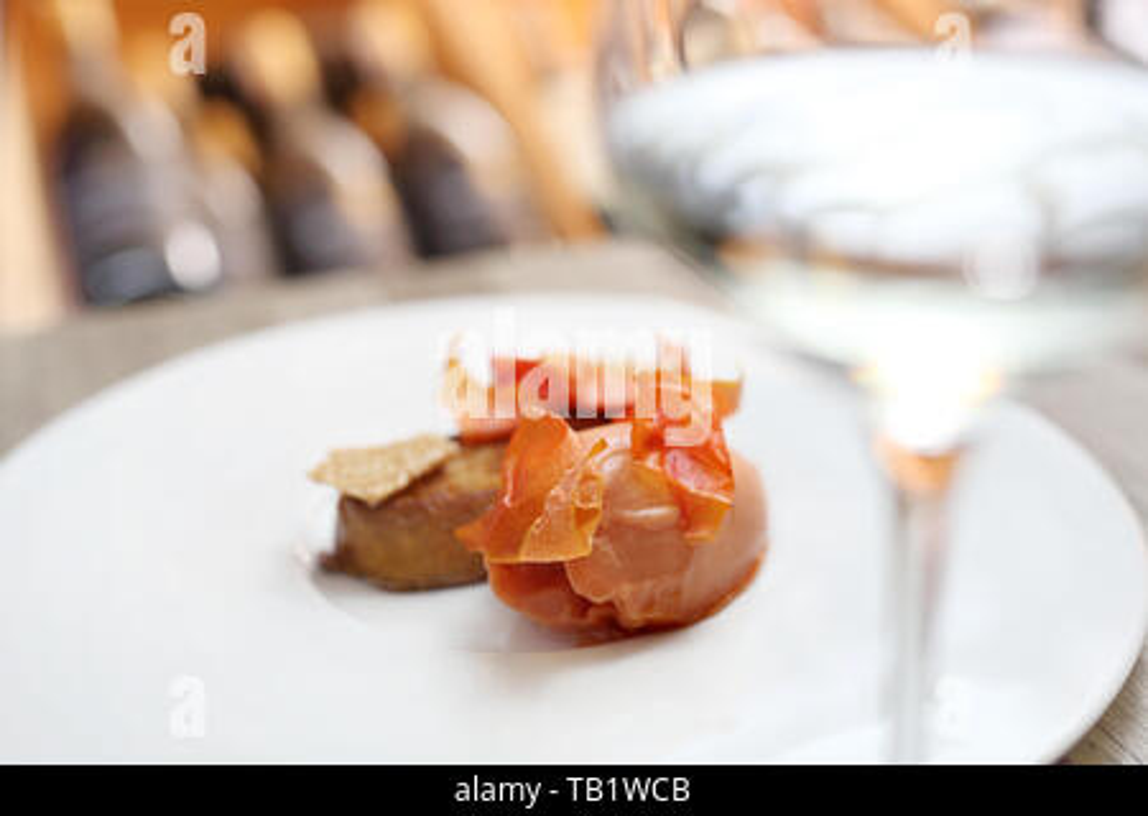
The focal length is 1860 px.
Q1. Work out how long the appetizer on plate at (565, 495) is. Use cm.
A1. I make the appetizer on plate at (565, 495) about 11.0 cm.

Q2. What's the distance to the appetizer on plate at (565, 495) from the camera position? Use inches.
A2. Close to 17.7 in.

